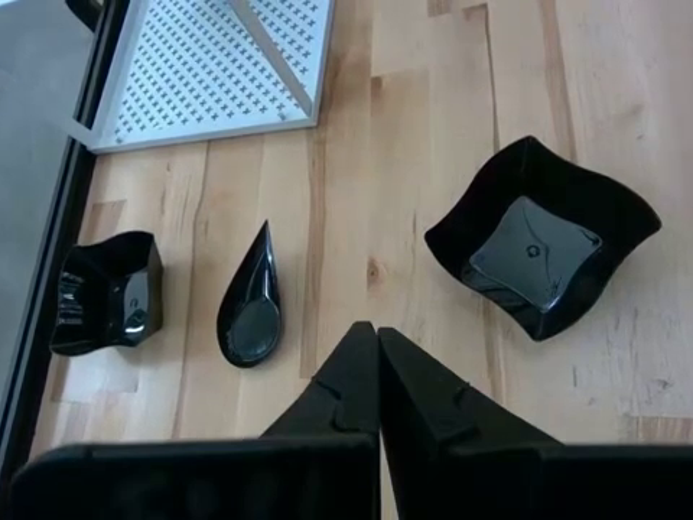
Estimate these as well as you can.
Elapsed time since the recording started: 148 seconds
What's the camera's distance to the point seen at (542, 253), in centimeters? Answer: Estimated at 26.6 cm.
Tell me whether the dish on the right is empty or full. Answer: The dish on the right is empty.
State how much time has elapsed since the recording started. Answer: 148 seconds have elapsed since the recording started.
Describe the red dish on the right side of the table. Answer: The dish on the right side is black, not red, and it has a square shape with wavy edges.
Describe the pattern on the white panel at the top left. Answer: The white panel is covered in rows of small, dark, cross-like marks.
